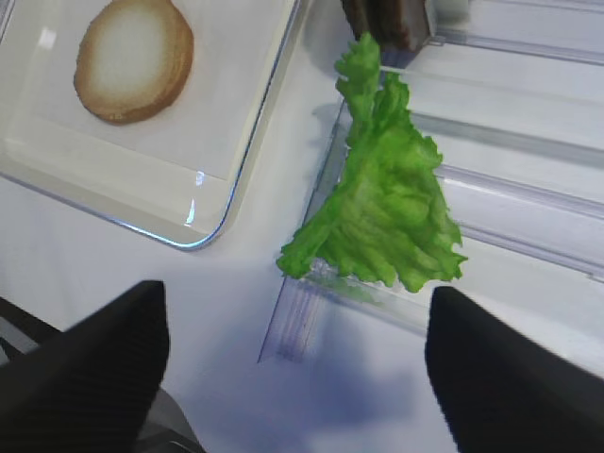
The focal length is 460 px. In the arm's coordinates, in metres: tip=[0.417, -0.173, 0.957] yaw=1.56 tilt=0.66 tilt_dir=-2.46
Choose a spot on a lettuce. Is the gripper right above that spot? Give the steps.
Lettuce: pixel (384, 228)
Spot straight below the gripper: (407, 289)
Offset right in the picture ~ -0.003 m
Offset up in the picture ~ 0.028 m
Picture right, in the arm's axes = (cos(yaw), sin(yaw)) = (cos(1.56), sin(1.56)) = (0.011, 1.000)
Picture up, in the arm's axes = (-sin(yaw), cos(yaw)) = (-1.000, 0.011)
Move = offset right * picture right + offset up * picture up = -0.003 * (0.011, 1.000) + 0.028 * (-1.000, 0.011) = (-0.028, -0.003) m
New position = tip + move = (0.417, -0.173) + (-0.028, -0.003) = (0.389, -0.176) m
Length of the move = sqrt((-0.028)**2 + (-0.003)**2) = 0.028 m
Lined up (within 0.02 m)? 0.028 >= 0.02, so no
